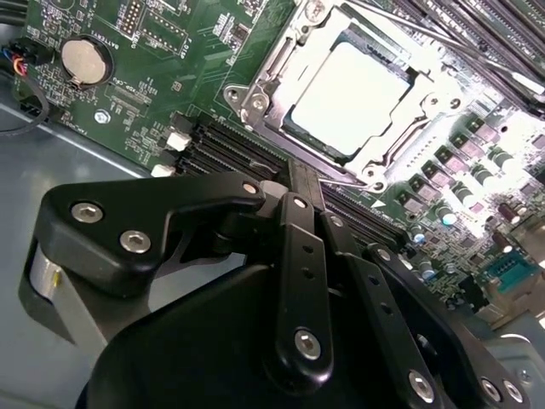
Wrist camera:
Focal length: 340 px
farther item, point (533, 287) vs the cpu at (350, 98) = point (533, 287)
point (469, 44) or point (369, 192) farther away = point (369, 192)
point (58, 20) camera depth (cm) = 15
depth at point (357, 25) (cm) = 14
point (493, 53) depth value (cm) = 15
point (484, 44) camera depth (cm) = 15
